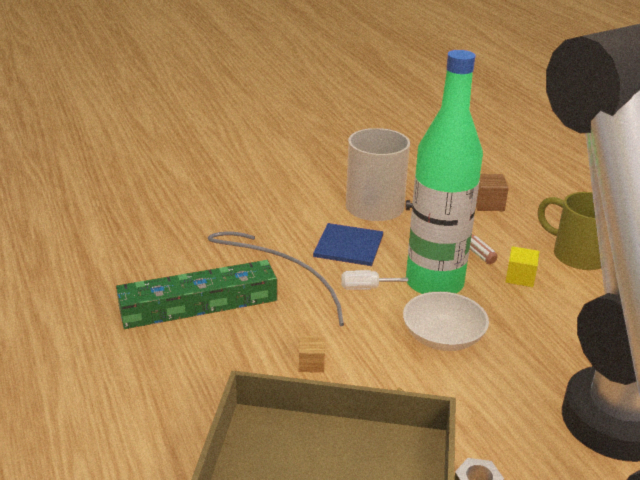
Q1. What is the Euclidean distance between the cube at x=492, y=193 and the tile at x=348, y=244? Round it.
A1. 24 centimeters

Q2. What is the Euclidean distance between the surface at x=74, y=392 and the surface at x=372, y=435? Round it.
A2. 32 centimeters

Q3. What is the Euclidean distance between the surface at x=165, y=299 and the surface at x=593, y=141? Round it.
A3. 51 centimeters

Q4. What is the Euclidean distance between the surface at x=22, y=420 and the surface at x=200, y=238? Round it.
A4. 38 centimeters

